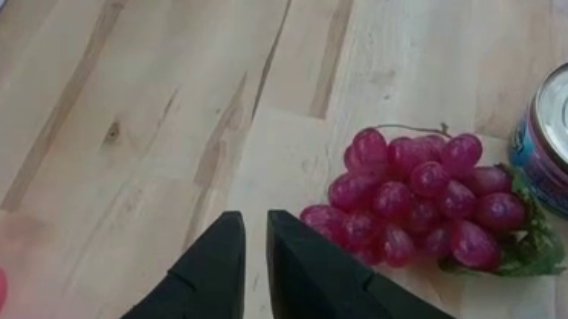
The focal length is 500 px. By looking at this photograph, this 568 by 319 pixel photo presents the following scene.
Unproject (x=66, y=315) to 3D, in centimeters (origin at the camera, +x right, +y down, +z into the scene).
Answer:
(-11.5, 8.3, 25.1)

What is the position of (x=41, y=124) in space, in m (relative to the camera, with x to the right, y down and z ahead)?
(-0.159, -0.023, 0.305)

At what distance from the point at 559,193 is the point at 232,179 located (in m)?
0.171

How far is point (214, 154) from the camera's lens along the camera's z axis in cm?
30.1

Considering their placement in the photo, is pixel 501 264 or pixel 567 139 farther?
pixel 567 139

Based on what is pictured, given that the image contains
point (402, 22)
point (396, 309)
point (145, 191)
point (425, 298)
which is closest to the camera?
point (396, 309)

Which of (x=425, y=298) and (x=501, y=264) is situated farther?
(x=425, y=298)

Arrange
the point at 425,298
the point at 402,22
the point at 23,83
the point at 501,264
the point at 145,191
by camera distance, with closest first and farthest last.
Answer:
the point at 501,264 < the point at 425,298 < the point at 145,191 < the point at 23,83 < the point at 402,22

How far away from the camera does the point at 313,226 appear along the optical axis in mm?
242

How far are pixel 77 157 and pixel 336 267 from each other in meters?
0.256

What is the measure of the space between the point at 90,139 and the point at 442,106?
222 millimetres

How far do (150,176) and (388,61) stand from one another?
0.571ft

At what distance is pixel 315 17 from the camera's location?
1.174ft

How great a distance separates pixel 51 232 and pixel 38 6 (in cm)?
18.9

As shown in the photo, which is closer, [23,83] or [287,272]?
[287,272]

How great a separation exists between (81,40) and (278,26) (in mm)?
143

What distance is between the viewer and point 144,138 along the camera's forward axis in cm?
30.4

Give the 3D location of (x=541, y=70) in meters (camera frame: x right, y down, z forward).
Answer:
(0.163, -0.057, 0.341)

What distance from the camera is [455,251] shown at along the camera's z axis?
0.243 meters

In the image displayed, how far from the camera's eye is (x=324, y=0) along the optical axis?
14.39 inches

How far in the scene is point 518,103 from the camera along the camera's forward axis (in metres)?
0.328

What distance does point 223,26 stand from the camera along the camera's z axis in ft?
1.150

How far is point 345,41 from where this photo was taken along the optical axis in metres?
0.347
